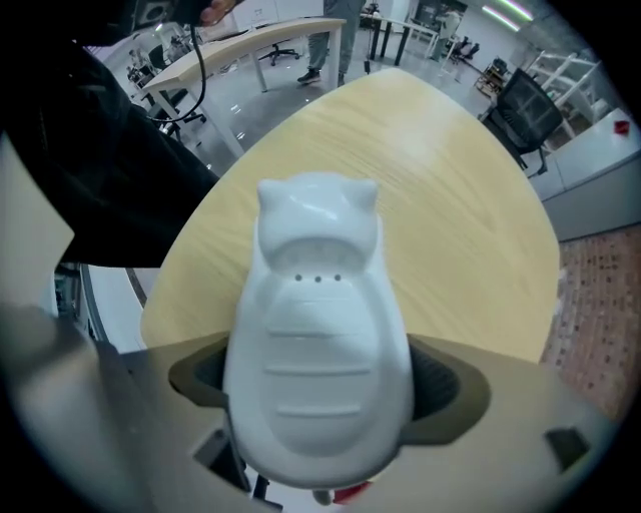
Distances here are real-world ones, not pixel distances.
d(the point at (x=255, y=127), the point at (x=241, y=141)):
7 inches
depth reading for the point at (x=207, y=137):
38 inches
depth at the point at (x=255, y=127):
39 inches
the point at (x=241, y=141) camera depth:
39 inches
